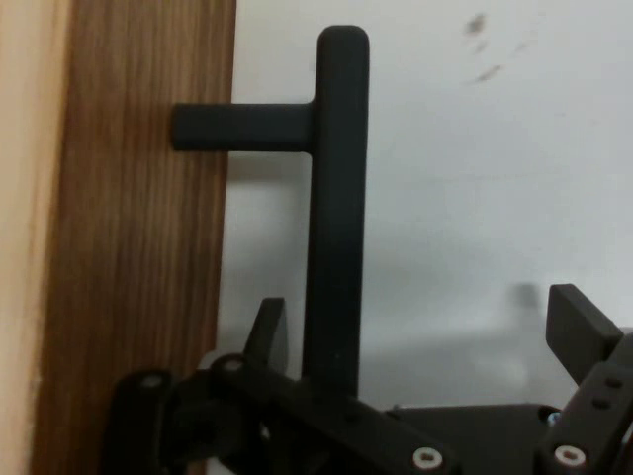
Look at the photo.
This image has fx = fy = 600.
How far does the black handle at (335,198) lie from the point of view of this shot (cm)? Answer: 16 cm.
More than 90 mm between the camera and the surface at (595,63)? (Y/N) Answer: Y.
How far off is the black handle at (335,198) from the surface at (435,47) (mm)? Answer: 85 mm.
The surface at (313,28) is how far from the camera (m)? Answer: 0.22 m.
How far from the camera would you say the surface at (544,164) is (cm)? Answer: 20 cm.
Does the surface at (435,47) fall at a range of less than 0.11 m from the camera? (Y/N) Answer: N.
